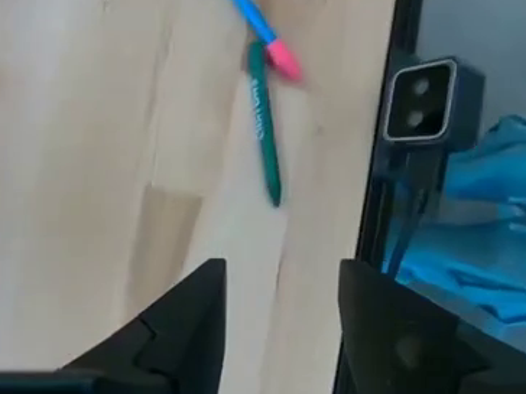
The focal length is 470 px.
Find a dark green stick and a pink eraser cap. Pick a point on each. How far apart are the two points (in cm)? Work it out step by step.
Dark green stick: at (259, 48), depth ~ 24.9 cm
Pink eraser cap: at (283, 61), depth ~ 25.2 cm
Gap in the image plane ~ 1.5 cm
Depth gap = 25.2 - 24.9 = 0.3 cm
Straight-line distance = sqrt(gap in the image plane**2 + depth gap**2) = sqrt(1.5**2 + 0.3**2) = 1.5 cm
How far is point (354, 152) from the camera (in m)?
0.281
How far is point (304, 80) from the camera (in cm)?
26.5
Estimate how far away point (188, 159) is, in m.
0.239
